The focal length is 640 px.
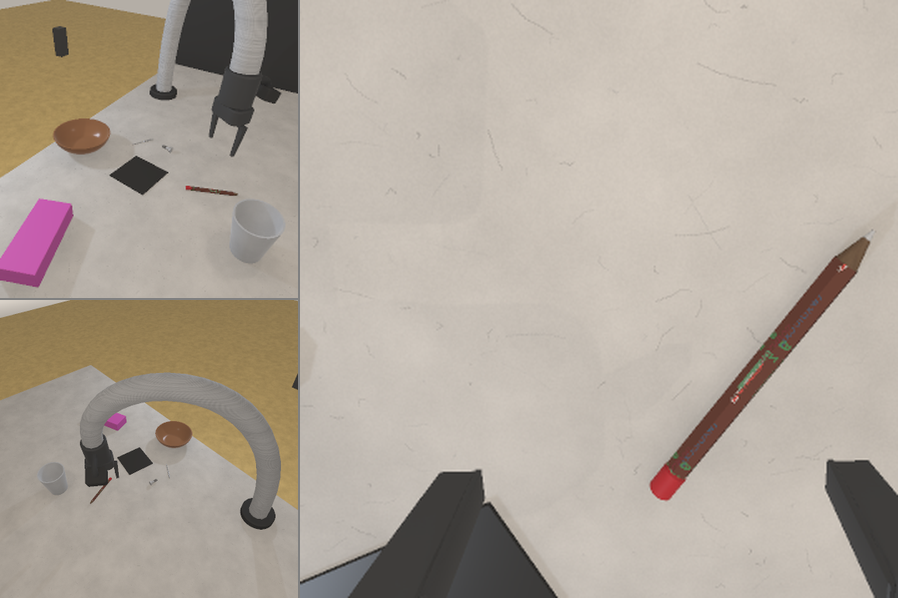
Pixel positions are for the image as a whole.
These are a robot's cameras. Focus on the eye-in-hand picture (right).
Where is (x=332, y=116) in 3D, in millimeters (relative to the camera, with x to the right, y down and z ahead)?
(-75, -52, 188)

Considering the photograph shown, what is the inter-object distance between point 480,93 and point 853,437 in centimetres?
16.0

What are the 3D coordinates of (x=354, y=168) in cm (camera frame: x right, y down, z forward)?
(-7.1, -3.8, 19.3)

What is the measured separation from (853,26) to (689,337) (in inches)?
3.96

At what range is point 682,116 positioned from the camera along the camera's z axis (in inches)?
7.02

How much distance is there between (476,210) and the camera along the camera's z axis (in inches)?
7.63

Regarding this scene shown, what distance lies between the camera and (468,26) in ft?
0.58

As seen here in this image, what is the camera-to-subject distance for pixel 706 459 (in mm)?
217

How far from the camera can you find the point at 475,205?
193 millimetres

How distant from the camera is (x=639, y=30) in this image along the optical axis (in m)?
0.17

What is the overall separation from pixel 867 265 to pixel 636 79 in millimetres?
88

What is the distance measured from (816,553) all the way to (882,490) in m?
0.15

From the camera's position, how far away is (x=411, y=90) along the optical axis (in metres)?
0.18

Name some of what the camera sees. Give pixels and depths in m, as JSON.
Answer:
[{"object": "pencil", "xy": [761, 367], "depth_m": 0.194}]

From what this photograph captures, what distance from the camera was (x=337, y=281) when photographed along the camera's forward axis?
20.6 cm
